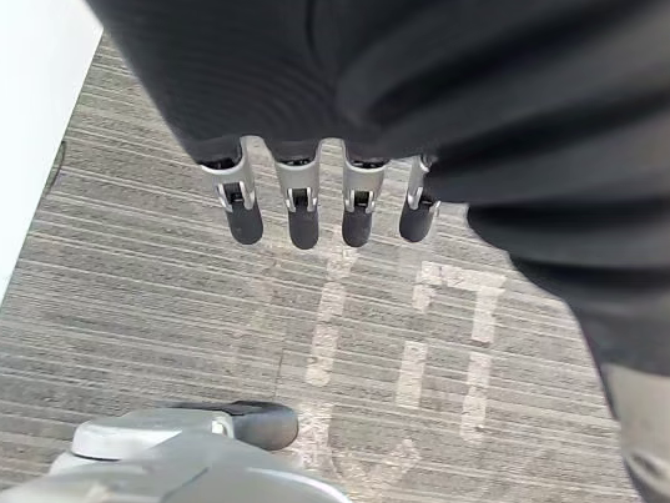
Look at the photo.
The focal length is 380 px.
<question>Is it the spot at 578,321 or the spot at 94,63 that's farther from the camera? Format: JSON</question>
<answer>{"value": "spot at 94,63"}</answer>
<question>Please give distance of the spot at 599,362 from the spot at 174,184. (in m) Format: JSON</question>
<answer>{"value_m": 0.62}</answer>
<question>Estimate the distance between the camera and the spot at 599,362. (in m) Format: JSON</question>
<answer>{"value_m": 0.09}</answer>
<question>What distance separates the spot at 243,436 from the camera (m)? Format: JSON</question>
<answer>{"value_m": 0.54}</answer>
